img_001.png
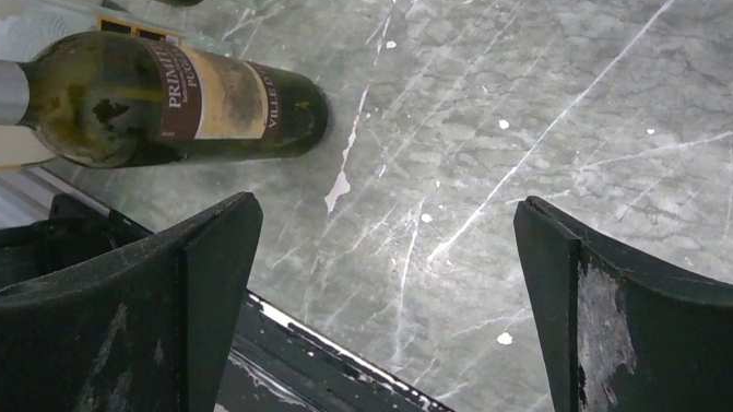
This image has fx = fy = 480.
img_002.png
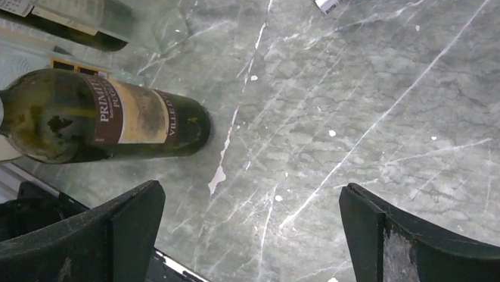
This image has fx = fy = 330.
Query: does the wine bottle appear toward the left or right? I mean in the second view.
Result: Left
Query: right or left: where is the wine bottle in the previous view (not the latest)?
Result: Left
